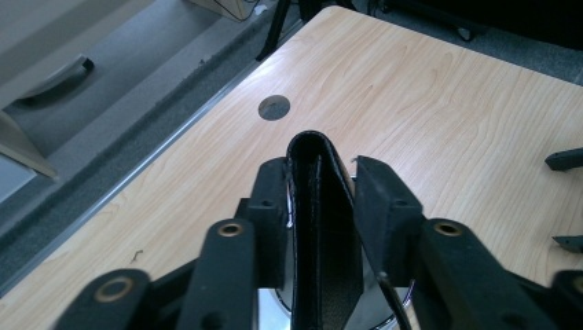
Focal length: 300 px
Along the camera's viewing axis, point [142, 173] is 0.43 m out.
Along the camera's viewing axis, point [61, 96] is 1.52 m out.
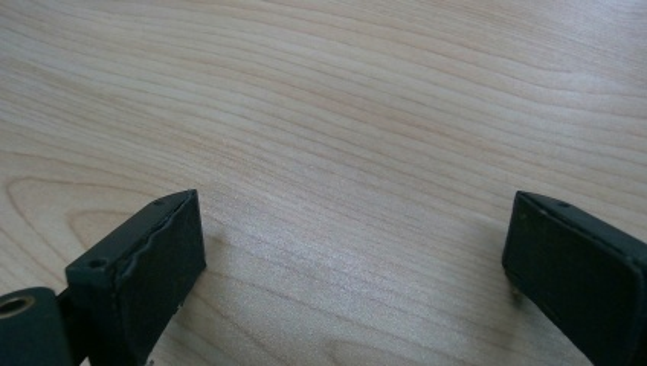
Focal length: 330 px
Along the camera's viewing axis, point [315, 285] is 0.09 m out.
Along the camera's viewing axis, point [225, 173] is 0.11 m out.
